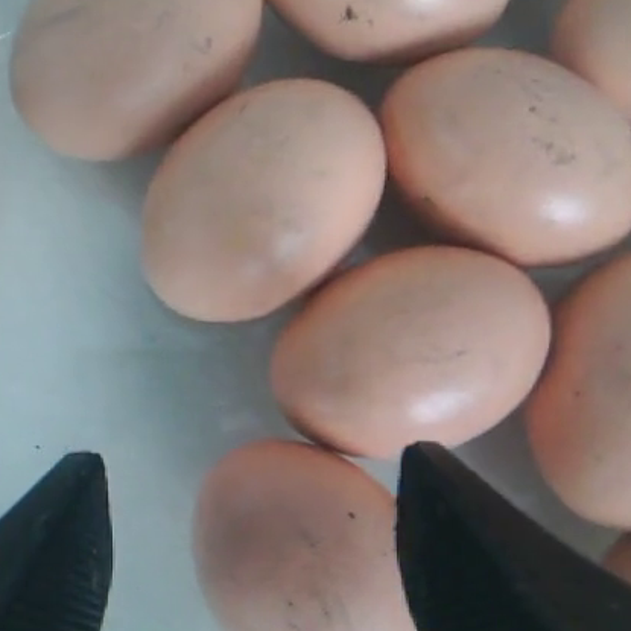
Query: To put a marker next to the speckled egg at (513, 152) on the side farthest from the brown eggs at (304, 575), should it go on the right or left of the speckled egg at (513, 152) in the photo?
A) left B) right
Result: B
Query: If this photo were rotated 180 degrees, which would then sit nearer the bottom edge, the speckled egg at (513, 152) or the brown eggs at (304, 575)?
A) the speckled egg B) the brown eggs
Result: A
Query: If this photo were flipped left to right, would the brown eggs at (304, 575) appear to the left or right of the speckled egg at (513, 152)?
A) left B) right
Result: B
